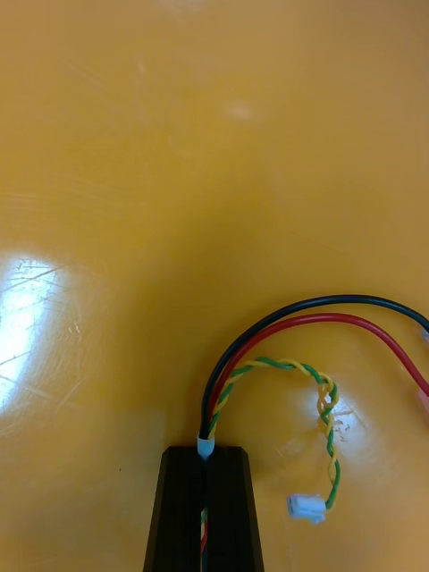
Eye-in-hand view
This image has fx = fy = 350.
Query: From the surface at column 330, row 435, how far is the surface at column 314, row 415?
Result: 0.9 cm
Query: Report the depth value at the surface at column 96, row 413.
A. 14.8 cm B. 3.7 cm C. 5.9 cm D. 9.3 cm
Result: D
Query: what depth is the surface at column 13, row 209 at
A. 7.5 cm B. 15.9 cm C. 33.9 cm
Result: A
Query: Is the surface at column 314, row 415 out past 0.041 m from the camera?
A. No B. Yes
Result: B
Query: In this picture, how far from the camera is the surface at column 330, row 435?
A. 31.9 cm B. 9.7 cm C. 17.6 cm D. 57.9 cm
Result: B
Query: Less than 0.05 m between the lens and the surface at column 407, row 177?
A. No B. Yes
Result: A
